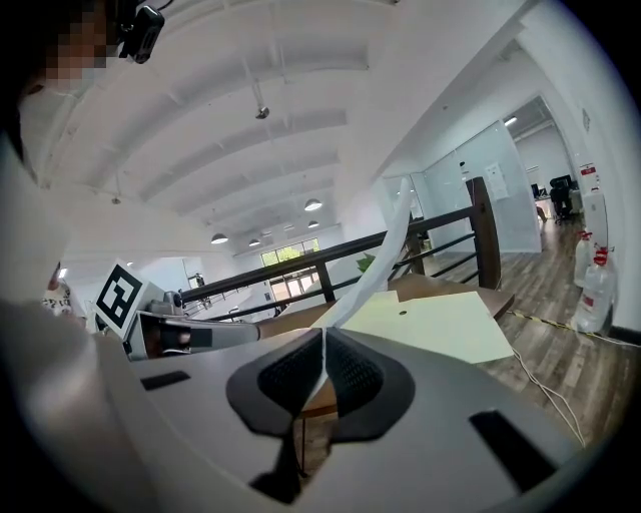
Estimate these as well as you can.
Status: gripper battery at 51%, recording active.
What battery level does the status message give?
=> 51%
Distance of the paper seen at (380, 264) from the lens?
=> Maybe 0.12 metres.
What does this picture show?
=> A wide-angle view from a gripper with two dark, textured fingers, with pale yellow paper on a table ahead and a bright white office space with a dark railing beyond.
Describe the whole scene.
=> A gripper with black textured fingers is in the foreground, with pale yellow sheets and a curved white strip just beyond it. Behind a dark railing is a large white room with an arched ceiling and hanging lamps. On the right, a wood-look floor leads past clear bottles with red tops to a doorway with an office chair beyond it.
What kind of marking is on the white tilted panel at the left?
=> A black and white square-coded marker
